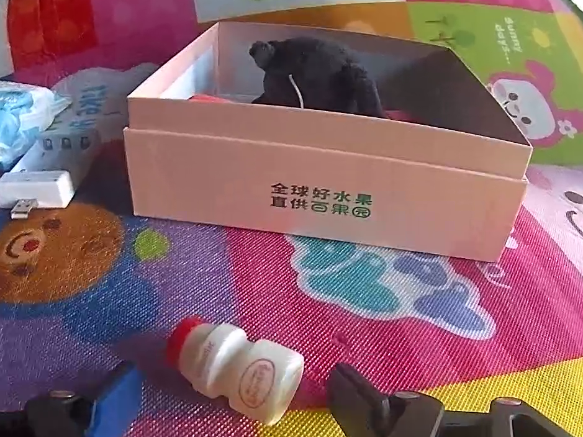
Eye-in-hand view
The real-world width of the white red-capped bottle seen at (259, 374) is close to 2.3 centimetres.
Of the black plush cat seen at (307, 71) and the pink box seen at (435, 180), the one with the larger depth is the black plush cat.
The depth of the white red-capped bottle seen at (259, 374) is 14.1 centimetres.
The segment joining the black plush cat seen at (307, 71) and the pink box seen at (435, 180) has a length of 11.5 centimetres.
